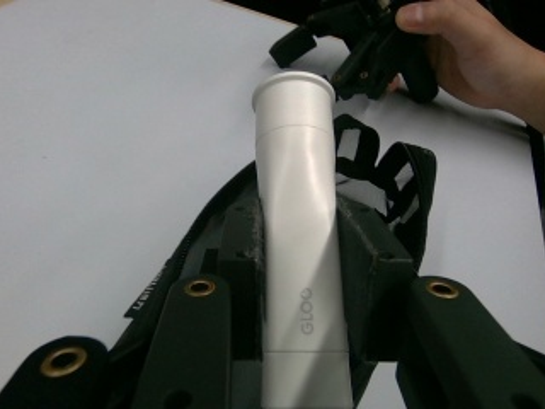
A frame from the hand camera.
(1) Depth check: is the white tube at (300,247) in front of point (200,38) from the camera's point of view?
Solution: Yes.
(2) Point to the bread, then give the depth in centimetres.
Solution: This photo doesn't show any bread.
(3) How far are point (484,225) and point (137,106) from each other?
Solution: 28 centimeters.
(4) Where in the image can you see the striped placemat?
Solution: I can't tell, because I don't see any striped placemat.
